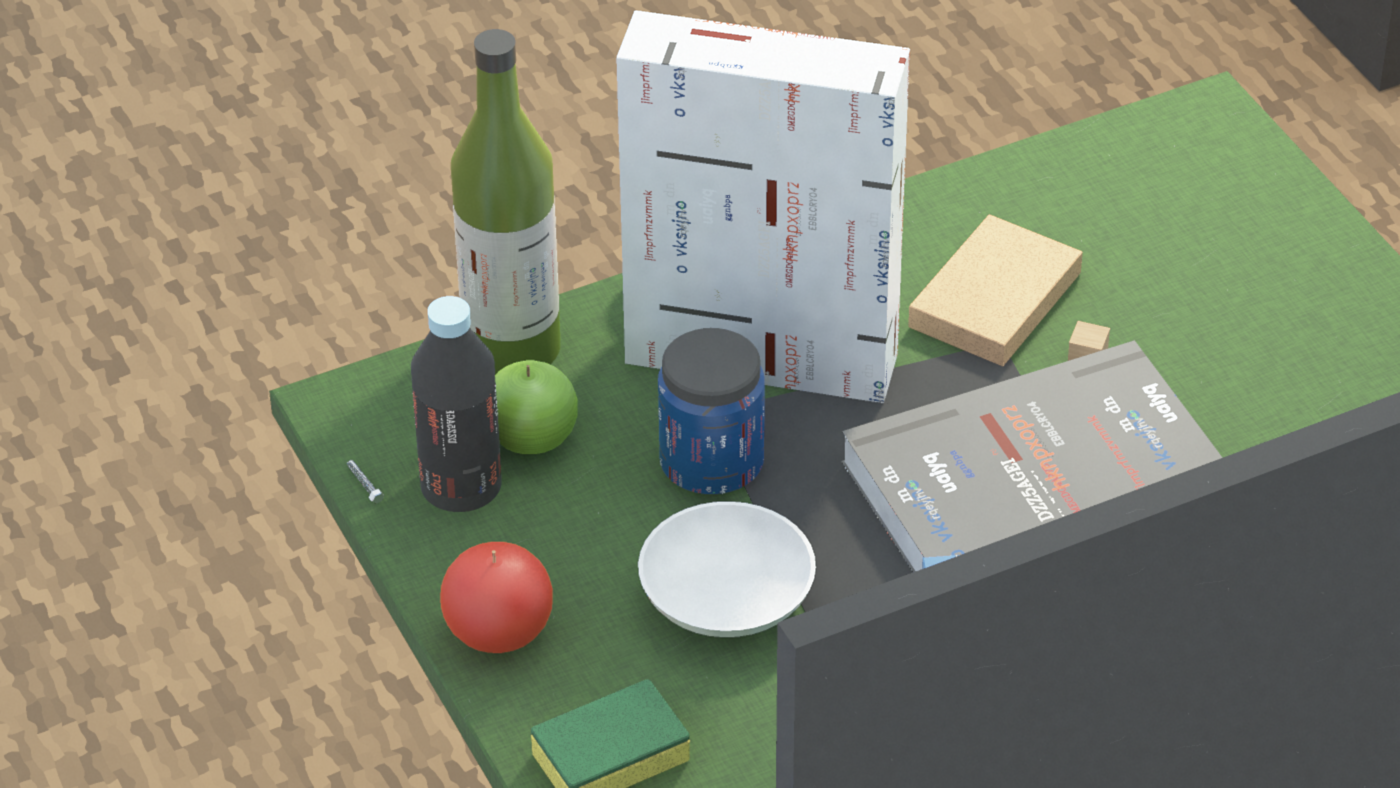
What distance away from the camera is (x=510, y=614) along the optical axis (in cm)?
268.5

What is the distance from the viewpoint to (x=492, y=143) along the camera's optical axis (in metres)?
2.793

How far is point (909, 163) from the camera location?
174.56 inches

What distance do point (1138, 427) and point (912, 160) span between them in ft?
5.320

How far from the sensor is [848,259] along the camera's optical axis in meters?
2.818

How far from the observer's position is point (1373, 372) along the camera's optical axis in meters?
2.935

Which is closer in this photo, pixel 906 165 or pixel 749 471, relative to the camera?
pixel 749 471

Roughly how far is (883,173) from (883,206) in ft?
0.103

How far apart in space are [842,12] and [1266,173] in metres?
1.585

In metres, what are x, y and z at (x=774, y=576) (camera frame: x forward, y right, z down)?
(2.776, 0.054, 0.133)

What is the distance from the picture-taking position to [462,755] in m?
3.791

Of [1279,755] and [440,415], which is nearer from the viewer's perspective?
[1279,755]

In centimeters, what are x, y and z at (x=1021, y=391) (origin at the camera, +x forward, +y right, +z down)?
(287.4, 24.2, -0.2)

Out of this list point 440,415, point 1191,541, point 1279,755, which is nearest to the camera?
point 1191,541

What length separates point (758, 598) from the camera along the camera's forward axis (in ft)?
9.062

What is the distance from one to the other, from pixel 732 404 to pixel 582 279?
1.526 metres

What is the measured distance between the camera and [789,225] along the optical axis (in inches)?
110.55
